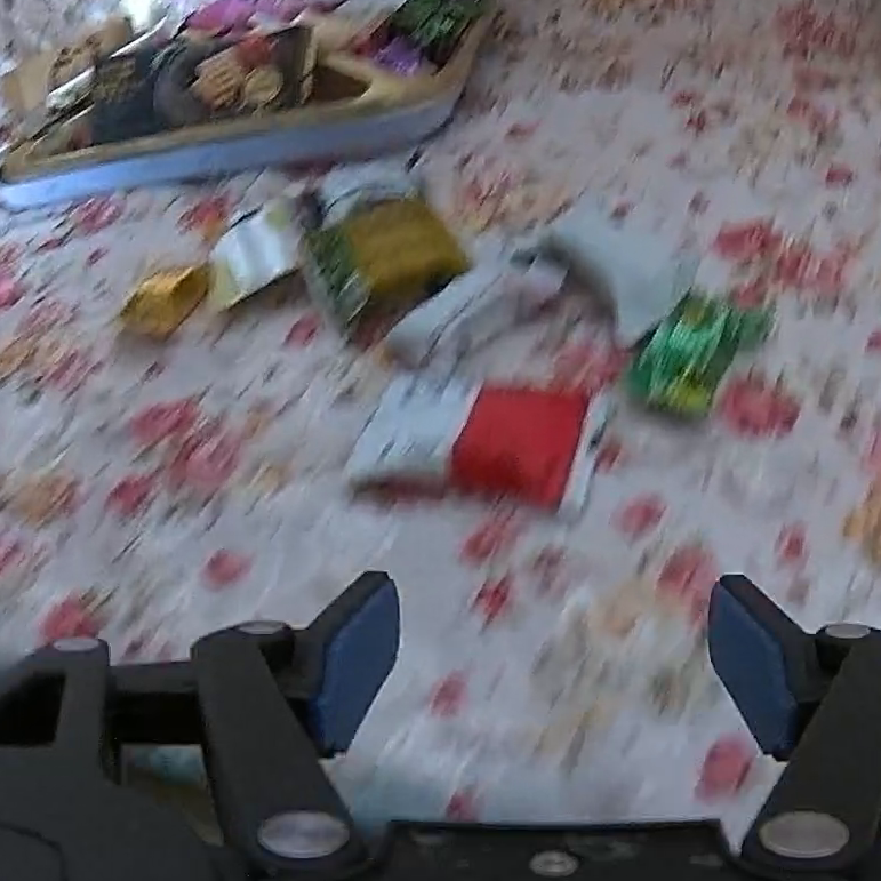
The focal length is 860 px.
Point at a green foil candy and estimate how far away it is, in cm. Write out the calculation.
Position in the image: (686, 358)
Edge pixels: (662, 323), (726, 372)
Apparent size = √((726 - 662)² + (372 - 323)²) = 81 px
Actual size ≈ 2.6 cm
Depth = focal length · actual size / apparent size = 860 · 2.6 / 81 = 27.6 cm
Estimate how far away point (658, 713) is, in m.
0.201
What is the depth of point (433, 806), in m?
0.187
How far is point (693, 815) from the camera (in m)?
0.182
